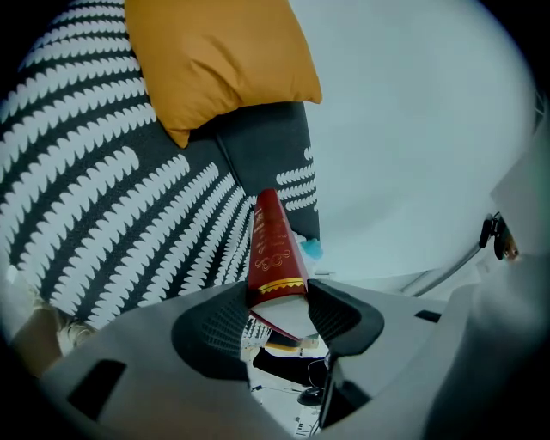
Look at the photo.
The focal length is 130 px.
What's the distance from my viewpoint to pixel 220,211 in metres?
around 0.353 m
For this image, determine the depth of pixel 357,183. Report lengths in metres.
around 0.482 m
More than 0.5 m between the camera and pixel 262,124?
no
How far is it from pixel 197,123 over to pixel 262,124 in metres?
around 0.189 m
